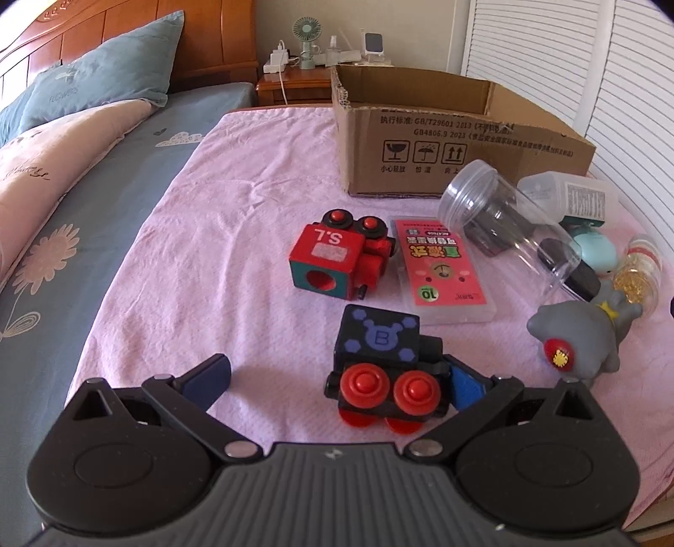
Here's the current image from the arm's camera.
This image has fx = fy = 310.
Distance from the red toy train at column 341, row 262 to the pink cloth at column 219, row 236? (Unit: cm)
roughly 10.8 centimeters
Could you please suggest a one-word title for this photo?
Toys
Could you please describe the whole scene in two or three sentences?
A gripper reaches over a pink cloth beside a bed, with a black and red toy vehicle between its fingers. Also on the cloth are a red toy vehicle, a flat pink and clear case, a clear jar lying on its side, a grey figurine and an open cardboard box. Behind them, a small green fan stands on a wooden surface near the headboard.
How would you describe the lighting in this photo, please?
Bright and soft
